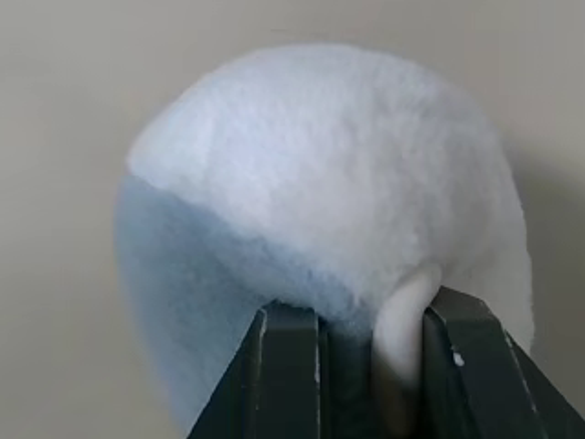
Operator: Quick one: depth of the white-blue fluffy ball @ x=320, y=209? (in centimetres)
Robot: About 8.4cm
Operator: What distance separates the white-blue fluffy ball @ x=320, y=209 from pixel x=180, y=105? (in centimetres)
Robot: About 3.0cm
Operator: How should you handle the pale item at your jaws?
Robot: Gently, with a light pinch
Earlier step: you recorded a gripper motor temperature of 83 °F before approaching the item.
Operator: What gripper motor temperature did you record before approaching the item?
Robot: The gripper motor temperature I recorded was 83 °F.
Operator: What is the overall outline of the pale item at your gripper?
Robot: Roughly round
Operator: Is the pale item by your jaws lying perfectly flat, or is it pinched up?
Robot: Pinched up
Operator: How far from the camera would you say pixel x=176, y=355 is? (in centimetres)
Robot: About 10.6cm
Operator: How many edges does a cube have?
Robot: A cube has 12 edges.
